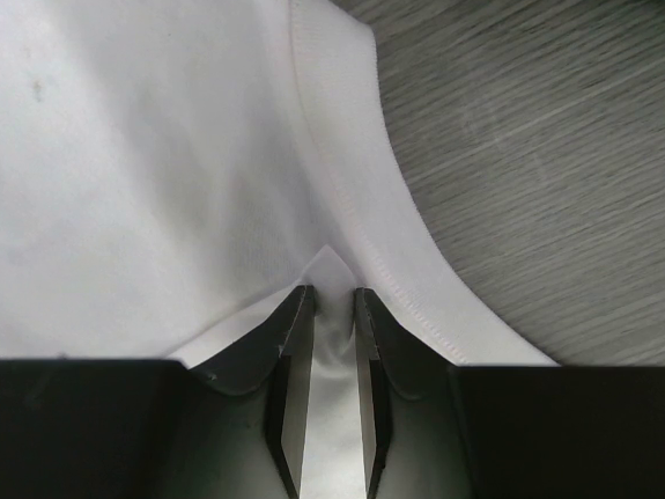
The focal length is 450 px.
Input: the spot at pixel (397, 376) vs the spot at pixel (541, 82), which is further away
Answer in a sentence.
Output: For the spot at pixel (397, 376) versus the spot at pixel (541, 82), the deeper object is the spot at pixel (541, 82).
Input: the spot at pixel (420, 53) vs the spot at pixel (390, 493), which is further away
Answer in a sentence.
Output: For the spot at pixel (420, 53) versus the spot at pixel (390, 493), the deeper object is the spot at pixel (420, 53).
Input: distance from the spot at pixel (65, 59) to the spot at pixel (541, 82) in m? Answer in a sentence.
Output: A string stretched from the spot at pixel (65, 59) to the spot at pixel (541, 82) would measure 0.144 m.
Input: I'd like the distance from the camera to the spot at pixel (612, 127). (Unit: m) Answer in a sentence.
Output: From where the picture was taken, the spot at pixel (612, 127) is about 0.133 m away.
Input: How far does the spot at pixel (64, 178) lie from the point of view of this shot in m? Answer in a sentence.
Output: The range from the camera to the spot at pixel (64, 178) is 0.149 m.
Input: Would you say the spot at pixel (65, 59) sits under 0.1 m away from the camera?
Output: Nope.
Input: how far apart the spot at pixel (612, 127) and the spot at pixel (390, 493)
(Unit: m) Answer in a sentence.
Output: A string stretched from the spot at pixel (612, 127) to the spot at pixel (390, 493) would measure 0.123 m.
